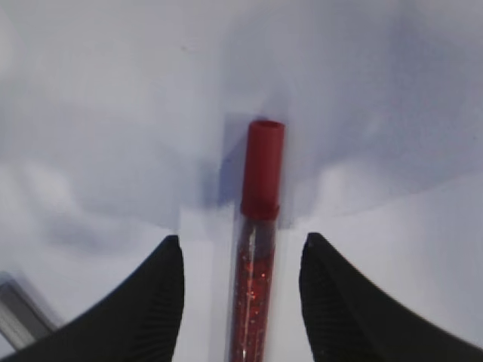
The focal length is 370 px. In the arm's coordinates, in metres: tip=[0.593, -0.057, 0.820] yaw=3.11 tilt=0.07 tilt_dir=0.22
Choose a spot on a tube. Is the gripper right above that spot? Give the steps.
Tube: pixel (253, 293)
Spot straight below the gripper: (241, 219)
Offset right in the picture ≈ 0.005 m
Offset up in the picture ≈ -0.029 m
Picture right, in the arm's axes = (cos(yaw), sin(yaw)) = (cos(3.11), sin(3.11)) = (-1.000, 0.032)
Picture up, in the arm's axes = (-sin(yaw), cos(yaw)) = (-0.032, -1.000)
Move = offset right × picture right + offset up × picture up = 0.005 × (-1.000, 0.032) + (-0.029) × (-0.032, -1.000) = (-0.004, 0.029) m
Goal = tip + move = (0.593, -0.057) + (-0.004, 0.029) = (0.589, -0.028) m
Distance to move = √((-0.004)² + 0.029²) = 0.029 m
Lined up (within 0.02 m)? 0.029 ≥ 0.02, so no
